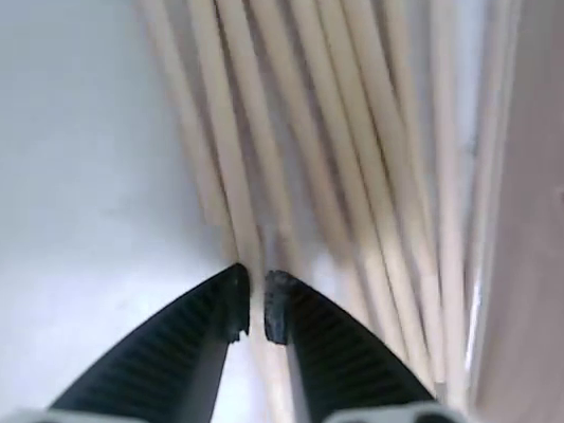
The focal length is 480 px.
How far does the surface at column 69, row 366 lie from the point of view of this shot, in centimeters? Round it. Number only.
16
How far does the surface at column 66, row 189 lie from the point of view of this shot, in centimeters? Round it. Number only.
14
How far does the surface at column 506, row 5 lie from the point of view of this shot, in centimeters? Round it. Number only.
14
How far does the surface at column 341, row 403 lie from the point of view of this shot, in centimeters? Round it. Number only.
9
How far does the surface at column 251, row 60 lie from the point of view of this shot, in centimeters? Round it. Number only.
13
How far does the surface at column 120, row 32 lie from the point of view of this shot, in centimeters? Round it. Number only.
13
